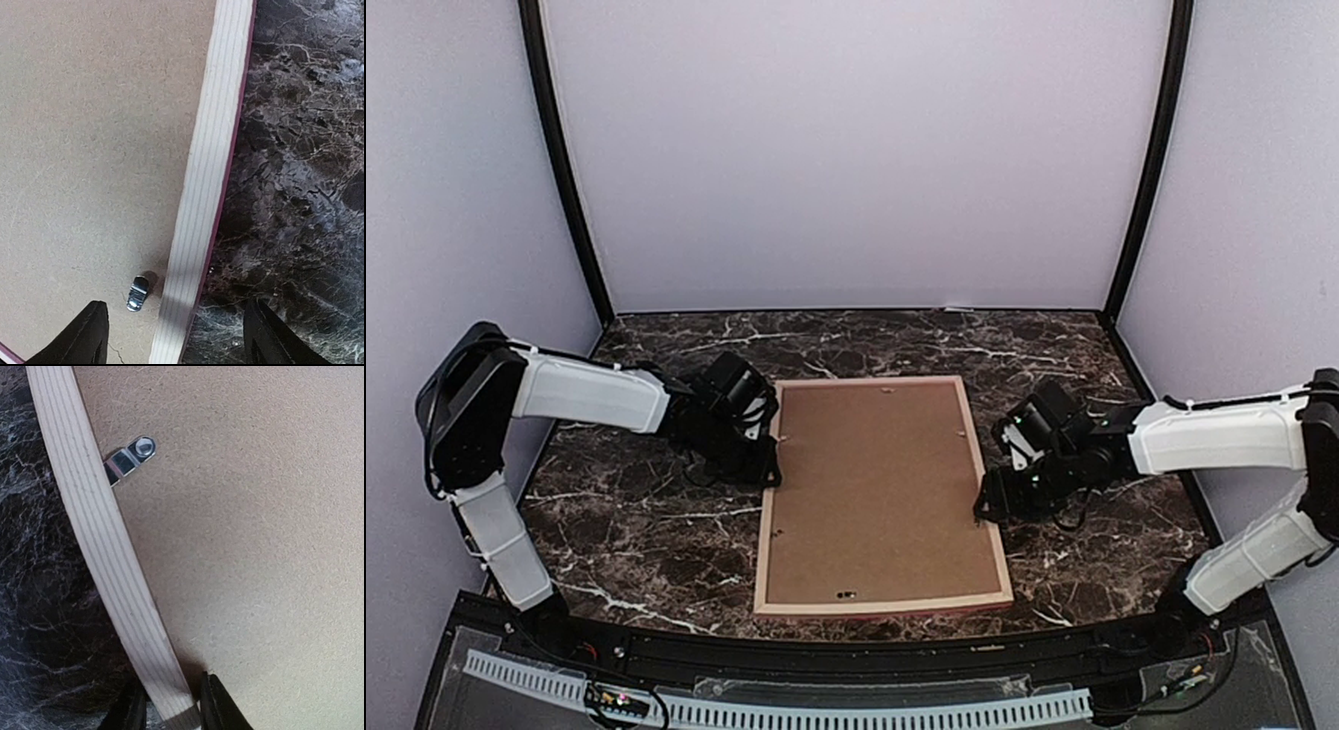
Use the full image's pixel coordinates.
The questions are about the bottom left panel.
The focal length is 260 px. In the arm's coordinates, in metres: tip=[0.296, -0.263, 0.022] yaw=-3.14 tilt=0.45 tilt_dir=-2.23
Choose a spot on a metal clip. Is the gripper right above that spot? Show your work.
Metal clip: at (129, 455)
Going straight down, the gripper lands at: (173, 686)
Gap right in the picture ≈ -0.013 m
Gap up in the picture ≈ 0.086 m
Picture right, in the arm's axes = (cos(yaw), sin(yaw)) = (cos(-3.14), sin(-3.14)) = (-1.000, -0.002)
Picture up, in the arm's axes = (-sin(yaw), cos(yaw)) = (0.002, -1.000)
Move = gap right * picture right + gap up * picture up = -0.013 * (-1.000, -0.002) + 0.086 * (0.002, -1.000) = (0.013, -0.086) m
Target = tip + move = (0.296, -0.263) + (0.013, -0.086) = (0.309, -0.349) m
Distance to move = sqrt(0.013^2 + (-0.086)^2) = 0.087 m
Lined up (within 0.02 m)? 0.087 >= 0.02, so no
